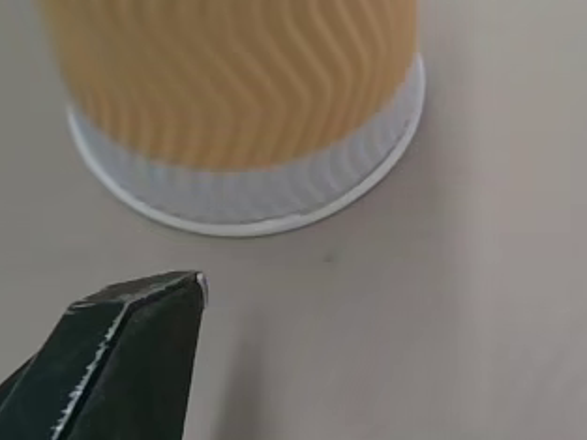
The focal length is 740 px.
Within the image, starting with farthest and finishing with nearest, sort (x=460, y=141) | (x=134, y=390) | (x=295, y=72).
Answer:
(x=460, y=141) > (x=295, y=72) > (x=134, y=390)

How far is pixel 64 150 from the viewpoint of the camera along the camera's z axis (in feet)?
0.488

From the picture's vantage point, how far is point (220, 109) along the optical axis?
0.124m

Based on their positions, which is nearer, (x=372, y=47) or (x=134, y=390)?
(x=134, y=390)

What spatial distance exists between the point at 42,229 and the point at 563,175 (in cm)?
10.0

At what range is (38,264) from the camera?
0.137 metres

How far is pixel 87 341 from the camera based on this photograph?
7.3cm

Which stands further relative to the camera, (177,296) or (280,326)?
(280,326)

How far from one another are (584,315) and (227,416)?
6.5 cm

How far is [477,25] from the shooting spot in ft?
0.539

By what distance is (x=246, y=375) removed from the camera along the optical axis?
0.126 meters

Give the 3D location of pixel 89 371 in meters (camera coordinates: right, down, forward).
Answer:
(-0.018, 0.014, 0.069)

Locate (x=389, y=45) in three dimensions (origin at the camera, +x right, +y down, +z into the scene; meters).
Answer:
(0.017, -0.031, 0.133)

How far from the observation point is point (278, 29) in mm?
111

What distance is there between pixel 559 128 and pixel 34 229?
0.104 meters

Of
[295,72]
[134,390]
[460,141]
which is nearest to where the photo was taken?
[134,390]

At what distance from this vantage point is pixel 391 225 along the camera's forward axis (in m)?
0.140

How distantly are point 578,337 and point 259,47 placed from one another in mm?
74

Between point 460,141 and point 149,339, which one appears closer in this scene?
point 149,339

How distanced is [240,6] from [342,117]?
0.036 meters

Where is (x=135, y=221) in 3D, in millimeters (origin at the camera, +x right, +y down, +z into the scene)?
(-29, 0, 141)

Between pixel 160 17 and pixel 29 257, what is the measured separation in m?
0.055

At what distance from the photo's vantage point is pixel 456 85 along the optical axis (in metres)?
0.156
